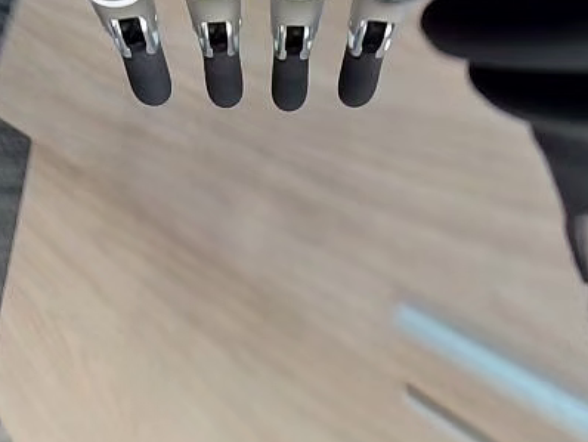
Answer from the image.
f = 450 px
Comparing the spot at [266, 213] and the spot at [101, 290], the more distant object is the spot at [101, 290].
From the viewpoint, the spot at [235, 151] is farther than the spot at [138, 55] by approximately 229 millimetres.
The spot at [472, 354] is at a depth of 270 millimetres.
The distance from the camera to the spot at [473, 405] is 275 millimetres.
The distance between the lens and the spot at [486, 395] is 269 millimetres.
